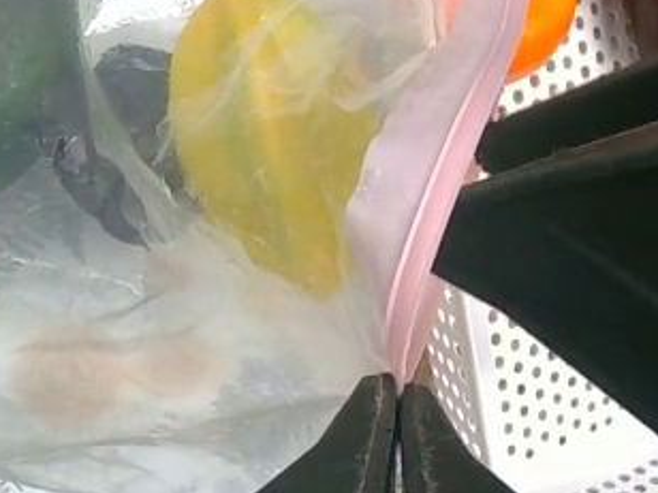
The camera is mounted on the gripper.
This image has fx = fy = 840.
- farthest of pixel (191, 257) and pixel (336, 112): Pixel (191, 257).
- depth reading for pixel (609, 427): 44.1 cm.
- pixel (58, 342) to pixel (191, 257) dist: 5.8 cm.
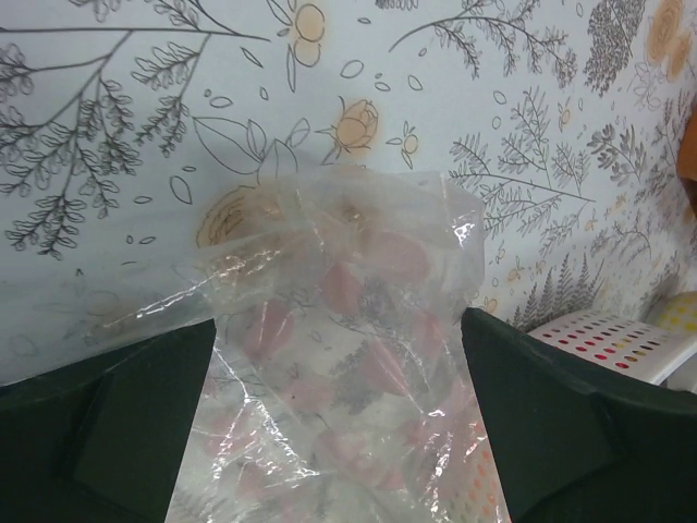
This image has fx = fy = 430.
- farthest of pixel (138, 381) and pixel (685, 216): Pixel (685, 216).
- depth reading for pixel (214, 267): 14.6 cm.
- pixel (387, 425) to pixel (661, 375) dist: 15.2 cm.
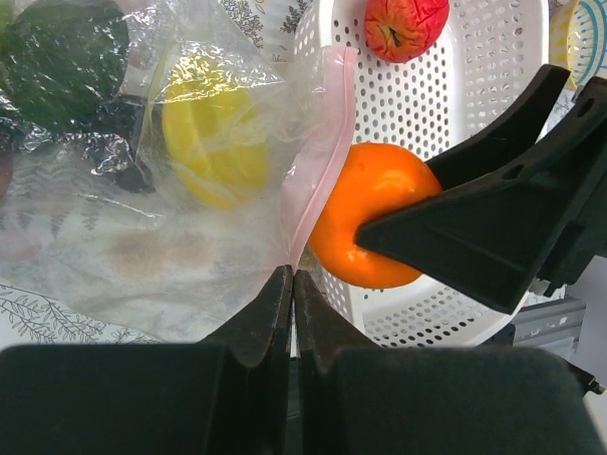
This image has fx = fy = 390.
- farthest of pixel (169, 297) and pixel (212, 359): Pixel (169, 297).
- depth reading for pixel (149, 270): 30.5 cm.
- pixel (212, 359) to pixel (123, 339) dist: 31.2 cm.
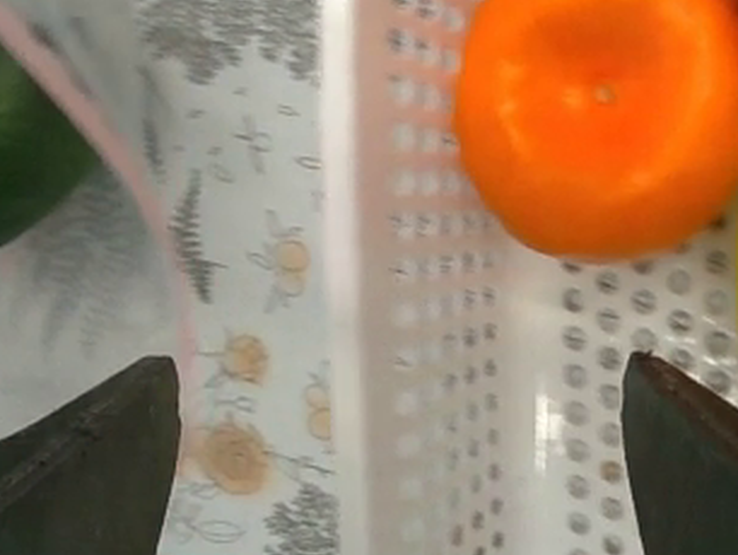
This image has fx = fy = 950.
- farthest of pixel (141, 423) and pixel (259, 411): Pixel (259, 411).
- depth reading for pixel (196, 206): 35.3 cm.
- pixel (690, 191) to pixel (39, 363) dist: 28.0 cm.
